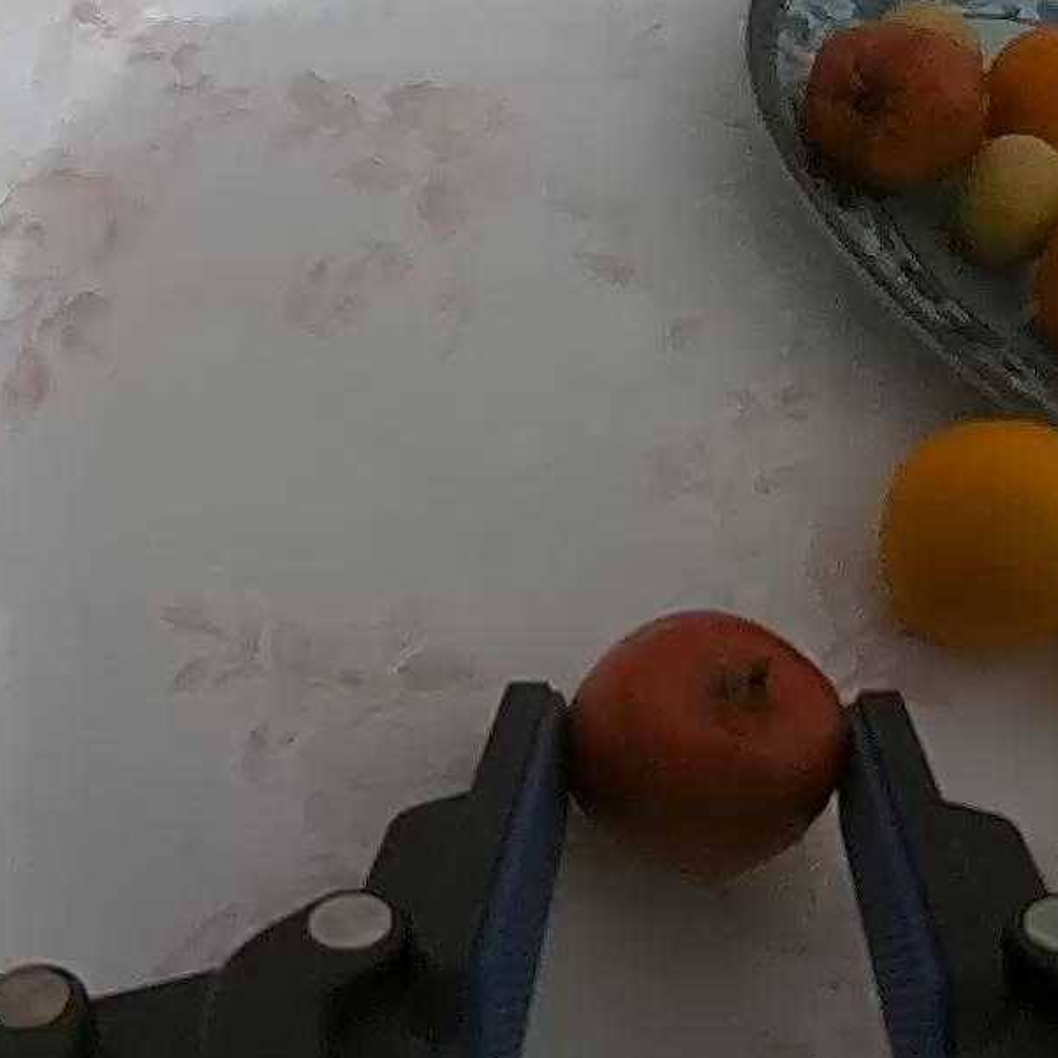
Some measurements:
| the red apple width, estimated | 2.8cm |
